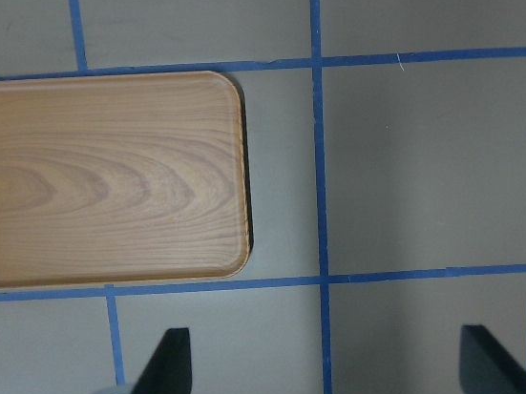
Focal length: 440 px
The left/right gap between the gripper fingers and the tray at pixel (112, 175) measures 0.21 metres to the left.
